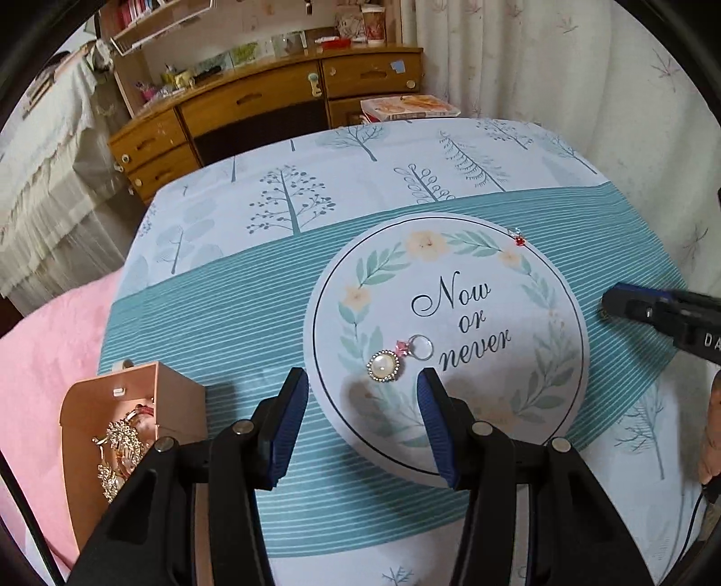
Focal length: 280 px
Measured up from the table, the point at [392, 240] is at 0 millimeters.
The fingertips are 29 millimeters off the table.
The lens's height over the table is 159 millimeters.
